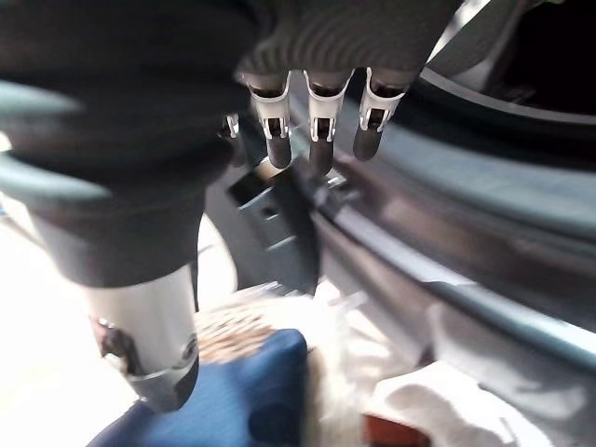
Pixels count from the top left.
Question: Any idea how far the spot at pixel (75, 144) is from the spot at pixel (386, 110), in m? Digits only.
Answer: 0.116

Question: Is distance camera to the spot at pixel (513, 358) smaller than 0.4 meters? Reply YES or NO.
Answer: YES

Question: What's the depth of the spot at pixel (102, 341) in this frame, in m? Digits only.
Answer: 0.073

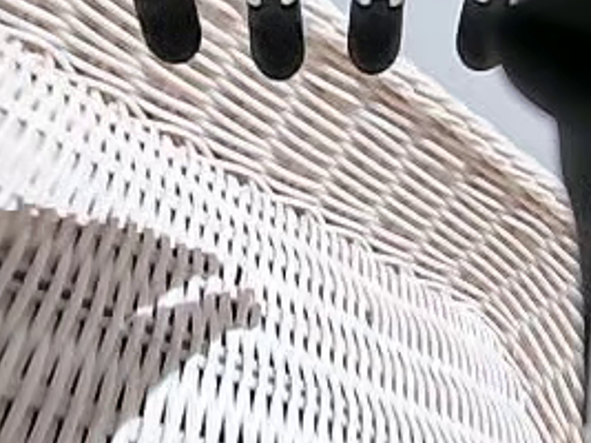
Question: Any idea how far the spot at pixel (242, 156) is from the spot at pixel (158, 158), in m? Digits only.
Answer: 0.031

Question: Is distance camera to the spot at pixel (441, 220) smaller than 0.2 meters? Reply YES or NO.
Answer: NO

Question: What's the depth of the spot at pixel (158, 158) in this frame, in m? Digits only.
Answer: 0.226

